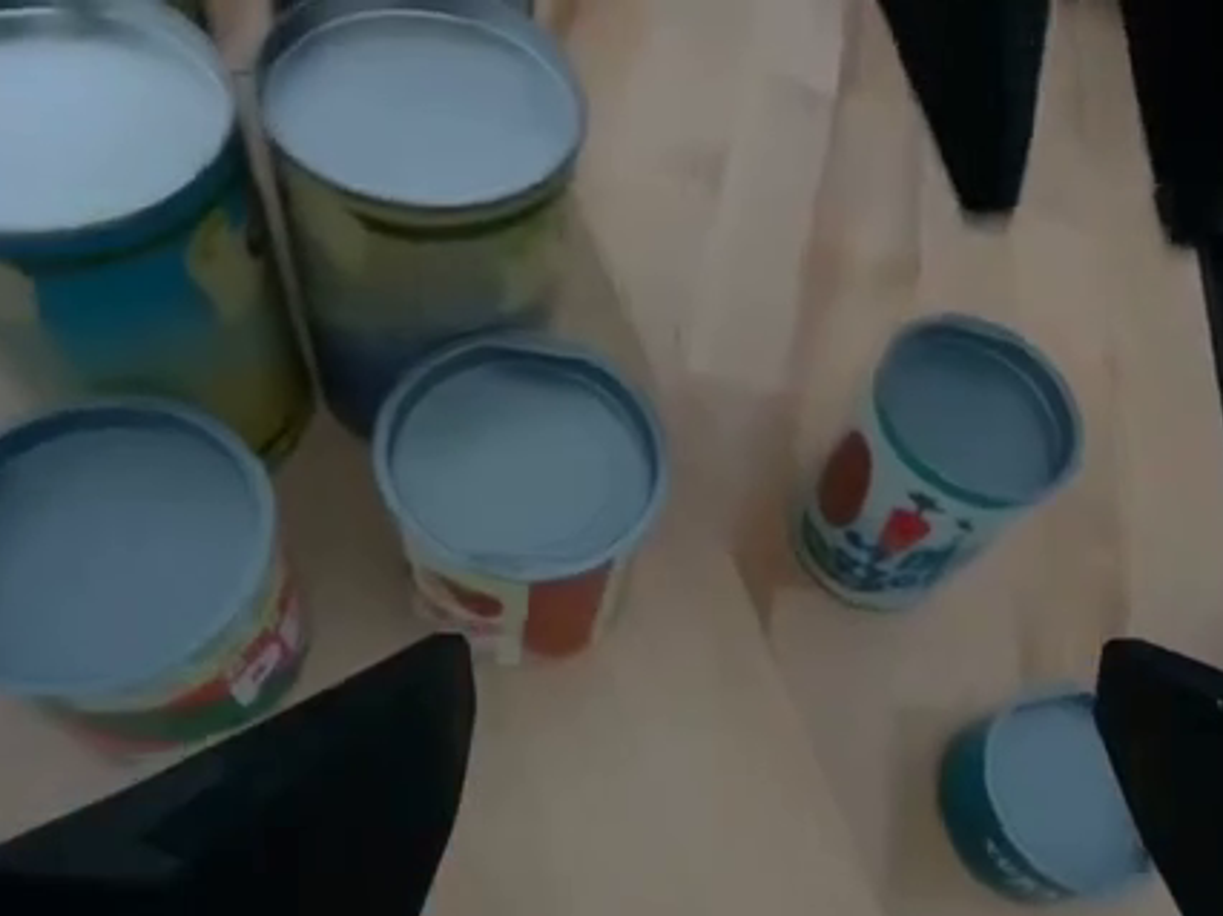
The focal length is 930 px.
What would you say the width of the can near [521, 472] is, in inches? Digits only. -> 2.5
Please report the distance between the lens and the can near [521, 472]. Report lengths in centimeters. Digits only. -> 20.7
